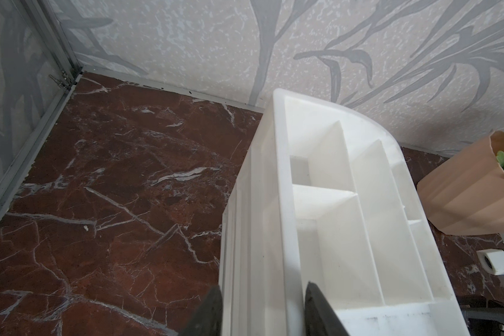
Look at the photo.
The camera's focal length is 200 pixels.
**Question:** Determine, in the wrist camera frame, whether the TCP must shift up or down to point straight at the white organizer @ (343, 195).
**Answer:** Up, toward the white organizer.

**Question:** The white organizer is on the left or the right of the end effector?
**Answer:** Right.

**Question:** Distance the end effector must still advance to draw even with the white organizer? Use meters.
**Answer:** Close to 0.063 metres.

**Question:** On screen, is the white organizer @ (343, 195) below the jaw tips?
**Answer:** No.

